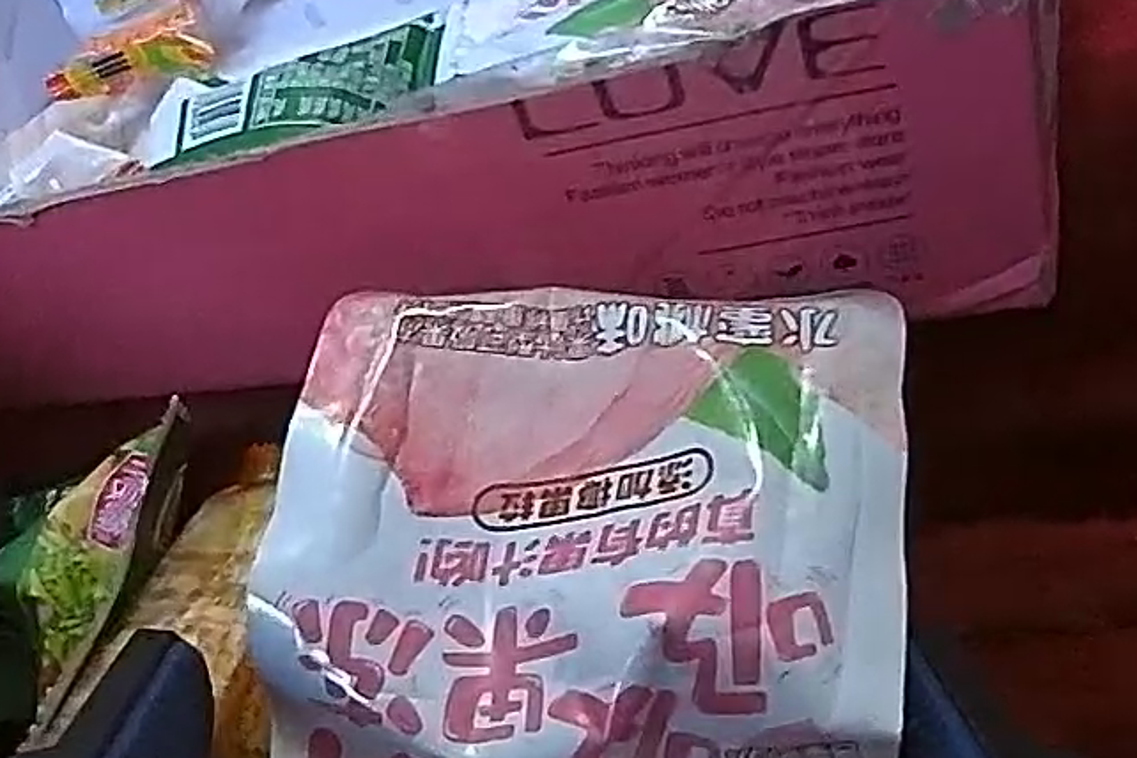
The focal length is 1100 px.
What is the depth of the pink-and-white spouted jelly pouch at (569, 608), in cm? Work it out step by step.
Actual size ≈ 6.6 cm
Edges: (246, 605), (905, 612)
Size in the image = √((905 − 246)² + (612 − 605)²) = 659 px
Distance from the camera = focal length × actual size ÷ size in the image = 1100 × 6.6 ÷ 659 = 11.0 cm
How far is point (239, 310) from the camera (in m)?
0.163
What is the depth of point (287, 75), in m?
0.177
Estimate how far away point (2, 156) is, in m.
0.301
